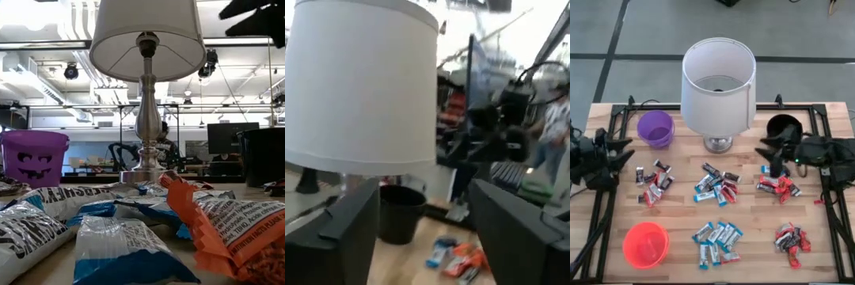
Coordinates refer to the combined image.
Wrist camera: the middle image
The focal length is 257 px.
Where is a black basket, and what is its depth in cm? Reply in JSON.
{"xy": [400, 213], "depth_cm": 62.9}
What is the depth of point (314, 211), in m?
2.46
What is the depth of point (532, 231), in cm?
6.4
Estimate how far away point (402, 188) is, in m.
0.76
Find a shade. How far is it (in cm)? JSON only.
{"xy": [357, 88], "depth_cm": 30.0}
